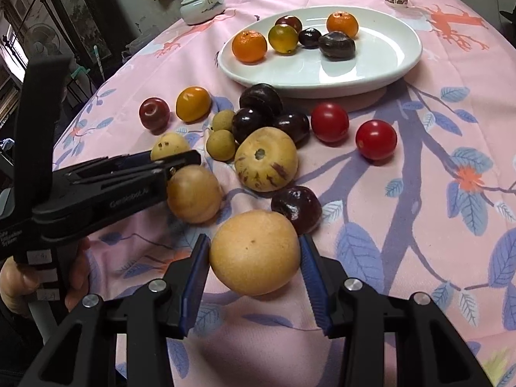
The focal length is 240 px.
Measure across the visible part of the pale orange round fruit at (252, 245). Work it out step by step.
Physical size ≈ 4.2 cm
Edges: (243, 212), (266, 294)
Size in pixels = √((266 - 243)² + (294 - 212)²) = 85 px
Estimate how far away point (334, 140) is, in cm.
17.8
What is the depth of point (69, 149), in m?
0.351
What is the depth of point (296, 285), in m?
0.130
